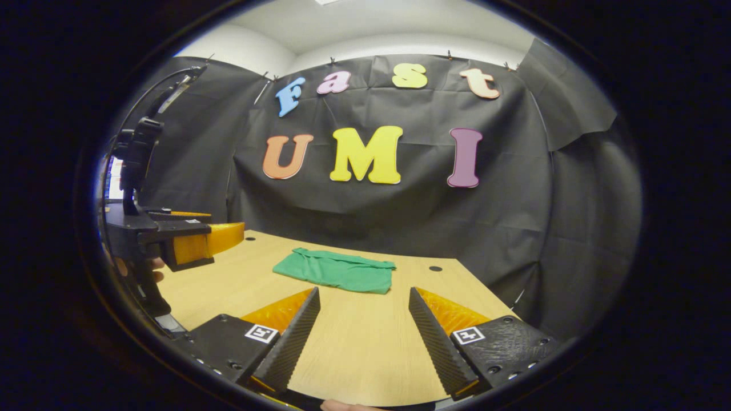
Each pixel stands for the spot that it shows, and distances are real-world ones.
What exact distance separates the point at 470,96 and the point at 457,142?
1.252ft

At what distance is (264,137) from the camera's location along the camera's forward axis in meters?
0.975

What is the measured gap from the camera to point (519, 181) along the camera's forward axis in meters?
0.612

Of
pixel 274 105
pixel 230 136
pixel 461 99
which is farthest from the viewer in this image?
pixel 274 105

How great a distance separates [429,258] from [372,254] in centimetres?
26.7

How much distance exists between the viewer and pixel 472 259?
28.32 inches

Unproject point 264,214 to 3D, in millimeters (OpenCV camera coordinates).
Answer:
(-618, 23, 977)

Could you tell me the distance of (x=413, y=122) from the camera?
76.8cm

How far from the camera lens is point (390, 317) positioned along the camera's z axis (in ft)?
1.203

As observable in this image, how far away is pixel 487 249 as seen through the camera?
2.232 ft

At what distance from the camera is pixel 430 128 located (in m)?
0.744

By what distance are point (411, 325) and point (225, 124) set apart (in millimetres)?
1535

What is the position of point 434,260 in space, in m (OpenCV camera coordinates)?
(0.305, 0.252, 0.766)

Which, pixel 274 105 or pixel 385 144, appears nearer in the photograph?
pixel 385 144

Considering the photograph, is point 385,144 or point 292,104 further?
point 292,104

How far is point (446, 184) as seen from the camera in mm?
743

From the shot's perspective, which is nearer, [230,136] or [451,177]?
[451,177]

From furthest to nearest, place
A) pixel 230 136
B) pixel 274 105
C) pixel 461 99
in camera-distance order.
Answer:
1. pixel 274 105
2. pixel 230 136
3. pixel 461 99

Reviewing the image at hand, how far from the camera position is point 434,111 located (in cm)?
73.7

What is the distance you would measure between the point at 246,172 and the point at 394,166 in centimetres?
90.1

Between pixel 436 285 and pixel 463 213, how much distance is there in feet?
1.323

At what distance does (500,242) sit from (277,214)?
1.156 meters

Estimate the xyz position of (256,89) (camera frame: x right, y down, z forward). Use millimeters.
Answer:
(-921, -1141, 969)
